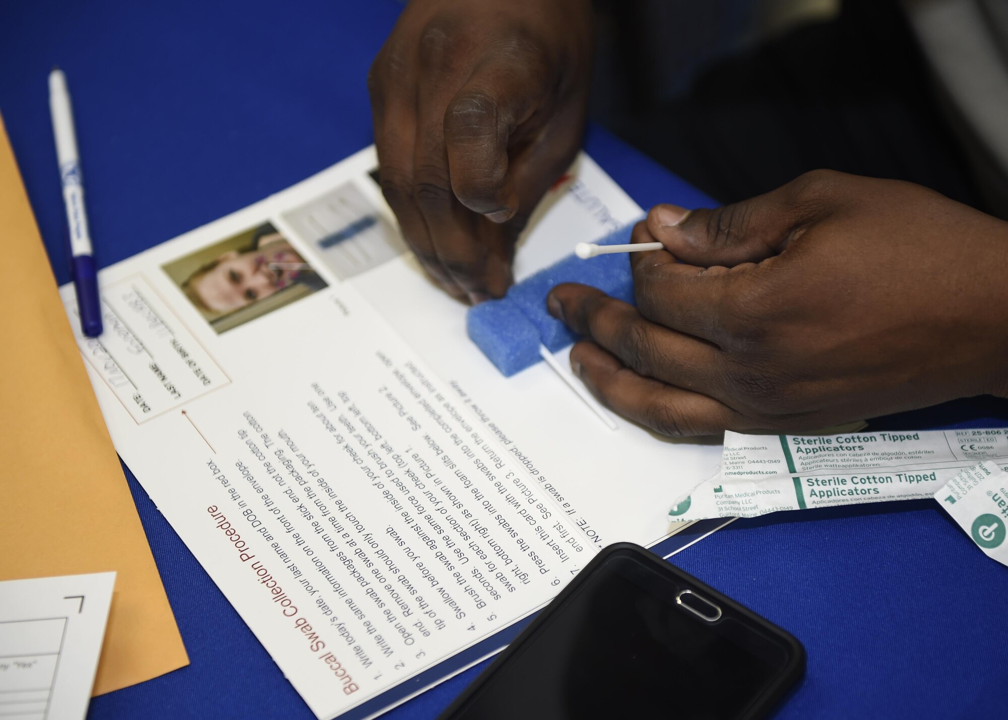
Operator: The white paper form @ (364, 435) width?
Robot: 9.2 inches
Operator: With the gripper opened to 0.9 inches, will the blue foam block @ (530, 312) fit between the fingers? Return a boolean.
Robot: false
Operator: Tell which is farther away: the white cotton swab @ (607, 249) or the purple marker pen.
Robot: the purple marker pen
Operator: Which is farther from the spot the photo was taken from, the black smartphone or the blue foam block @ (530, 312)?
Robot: the blue foam block
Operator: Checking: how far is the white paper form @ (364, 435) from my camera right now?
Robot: 18.8 inches
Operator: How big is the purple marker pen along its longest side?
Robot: 5.1 inches
